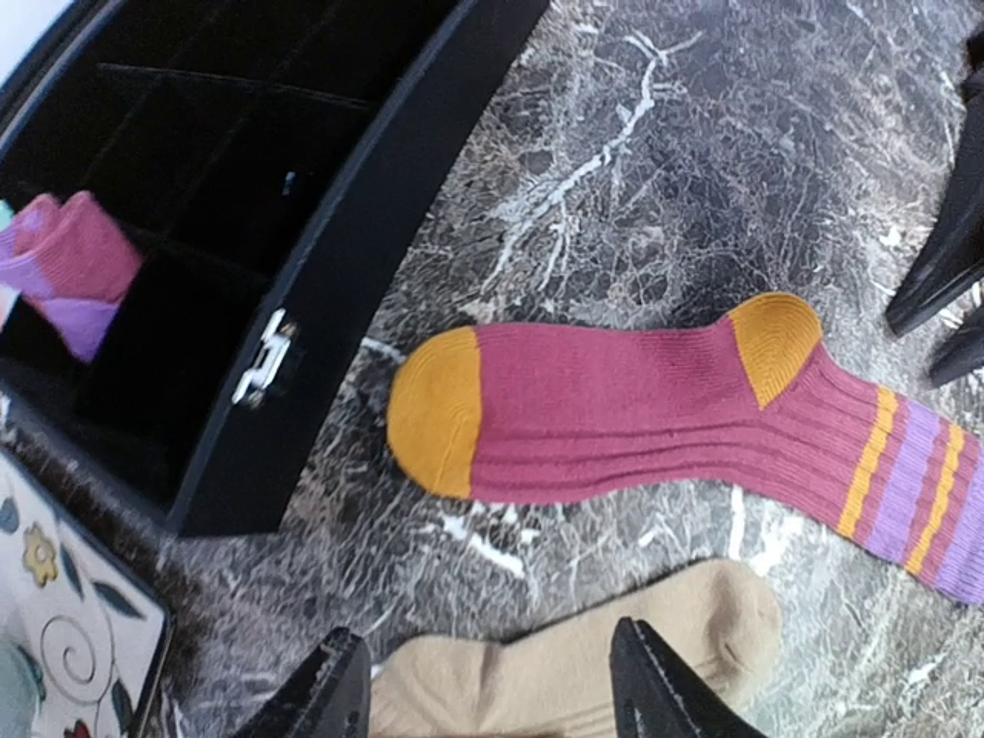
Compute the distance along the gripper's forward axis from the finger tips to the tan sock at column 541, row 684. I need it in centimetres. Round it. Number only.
5
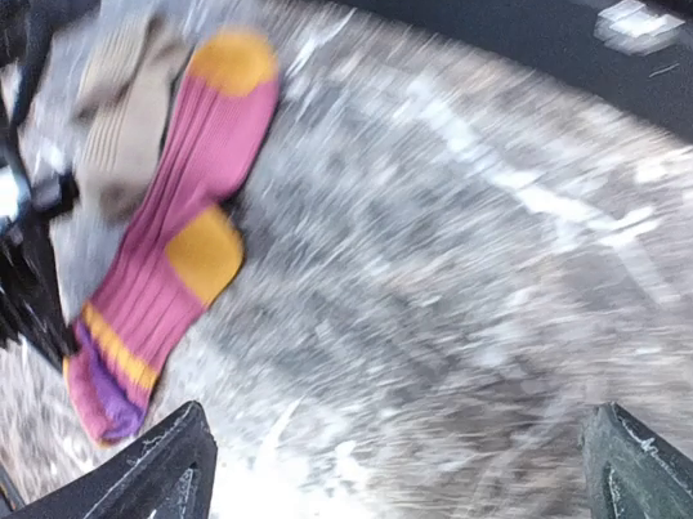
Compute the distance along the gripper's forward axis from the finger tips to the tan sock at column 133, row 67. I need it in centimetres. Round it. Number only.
26
